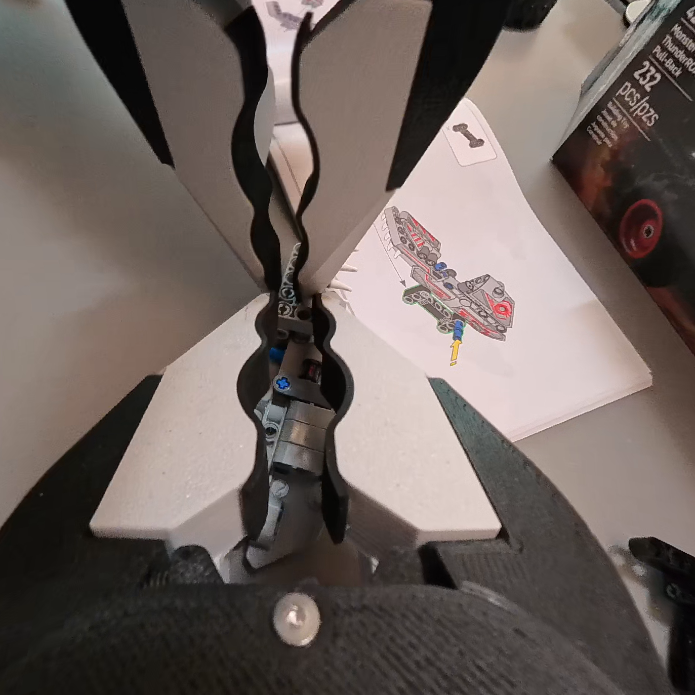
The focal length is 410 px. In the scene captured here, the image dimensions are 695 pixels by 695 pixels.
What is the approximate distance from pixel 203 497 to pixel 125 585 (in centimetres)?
1.6

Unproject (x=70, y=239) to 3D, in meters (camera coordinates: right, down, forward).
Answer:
(-0.127, -0.049, 0.167)

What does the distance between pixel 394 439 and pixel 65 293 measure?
0.510 feet

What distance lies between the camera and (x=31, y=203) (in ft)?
0.556

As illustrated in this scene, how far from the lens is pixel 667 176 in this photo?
0.205 metres

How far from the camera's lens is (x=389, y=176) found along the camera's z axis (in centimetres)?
10.5

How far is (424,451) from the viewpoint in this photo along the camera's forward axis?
3.13 inches

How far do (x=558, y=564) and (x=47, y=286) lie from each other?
7.56 inches

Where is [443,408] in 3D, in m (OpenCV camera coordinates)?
(0.019, 0.013, 0.090)

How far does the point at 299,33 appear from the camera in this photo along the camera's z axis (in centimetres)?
8.7

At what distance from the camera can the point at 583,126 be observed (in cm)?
23.2

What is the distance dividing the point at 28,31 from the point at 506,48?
308 mm

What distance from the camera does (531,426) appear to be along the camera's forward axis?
0.183 meters

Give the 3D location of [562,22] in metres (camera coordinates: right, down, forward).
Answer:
(0.156, -0.245, 0.322)

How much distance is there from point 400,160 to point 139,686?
10.7cm

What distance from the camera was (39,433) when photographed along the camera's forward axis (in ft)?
0.446

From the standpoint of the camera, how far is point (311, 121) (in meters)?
0.095
